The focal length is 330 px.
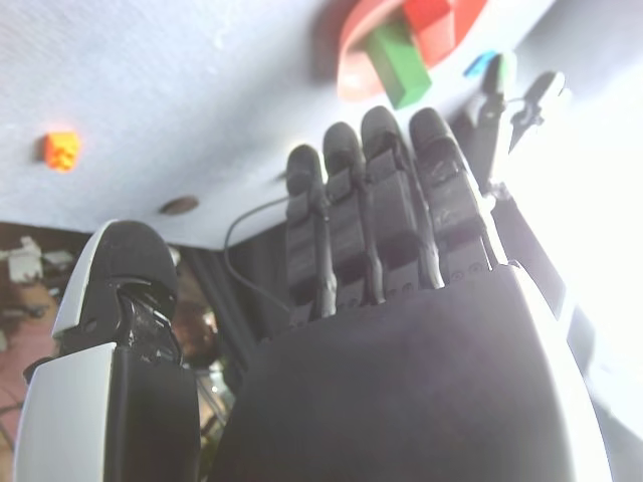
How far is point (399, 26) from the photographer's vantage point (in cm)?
30.6

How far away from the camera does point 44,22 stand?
0.161 metres

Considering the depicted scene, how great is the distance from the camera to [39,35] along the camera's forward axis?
16.6cm

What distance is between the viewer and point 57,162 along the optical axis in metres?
0.238
